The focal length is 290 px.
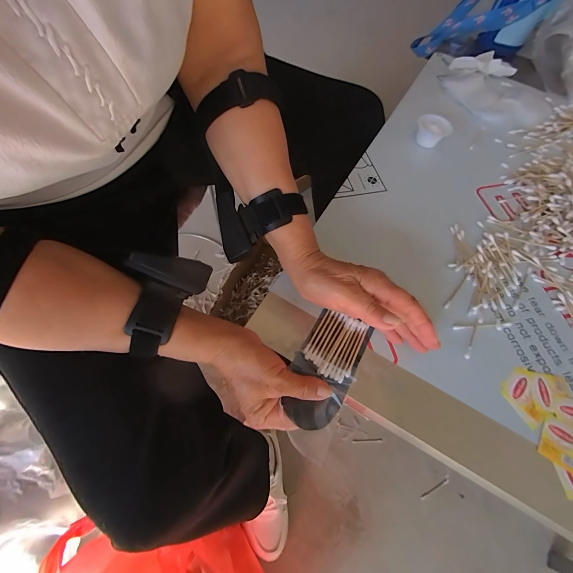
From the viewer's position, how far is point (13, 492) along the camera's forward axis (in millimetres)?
397

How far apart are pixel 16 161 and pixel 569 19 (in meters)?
0.83

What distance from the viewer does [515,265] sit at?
369mm

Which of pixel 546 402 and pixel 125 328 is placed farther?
pixel 546 402

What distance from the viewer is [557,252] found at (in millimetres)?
380

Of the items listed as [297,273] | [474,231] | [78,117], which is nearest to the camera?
[78,117]

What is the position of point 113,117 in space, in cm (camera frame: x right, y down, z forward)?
(-10.6, -10.3, 17.7)

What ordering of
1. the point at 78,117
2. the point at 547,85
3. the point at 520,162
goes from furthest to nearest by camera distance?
the point at 547,85, the point at 520,162, the point at 78,117

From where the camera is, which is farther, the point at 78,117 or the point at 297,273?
the point at 297,273

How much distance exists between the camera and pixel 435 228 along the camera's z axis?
40.1 cm

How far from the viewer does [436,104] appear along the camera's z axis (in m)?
0.54

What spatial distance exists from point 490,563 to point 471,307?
0.66m

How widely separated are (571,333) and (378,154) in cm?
35.3

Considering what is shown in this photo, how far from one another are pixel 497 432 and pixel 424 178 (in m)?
0.35

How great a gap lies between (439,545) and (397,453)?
0.603 feet

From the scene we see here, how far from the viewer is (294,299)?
0.33 m

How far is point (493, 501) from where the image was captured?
63.9cm

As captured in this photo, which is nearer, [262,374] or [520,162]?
[262,374]

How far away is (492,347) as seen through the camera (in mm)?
325

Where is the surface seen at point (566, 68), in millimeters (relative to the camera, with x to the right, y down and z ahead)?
(528, -412, 543)

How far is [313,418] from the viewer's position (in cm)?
27.3

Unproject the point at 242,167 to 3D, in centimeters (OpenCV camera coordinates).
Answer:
(-4.2, -11.4, 27.6)

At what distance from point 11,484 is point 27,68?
52.9 centimetres
